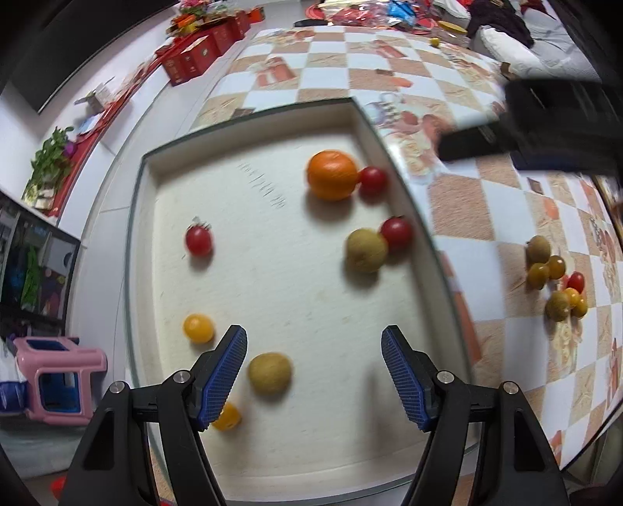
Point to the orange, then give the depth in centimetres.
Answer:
[332, 175], 15.1cm
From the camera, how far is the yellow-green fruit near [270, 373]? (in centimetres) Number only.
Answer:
12.3
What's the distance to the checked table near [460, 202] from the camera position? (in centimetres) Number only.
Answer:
17.6
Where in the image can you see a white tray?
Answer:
[164, 218]
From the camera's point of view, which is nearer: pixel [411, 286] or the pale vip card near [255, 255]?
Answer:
not in the image
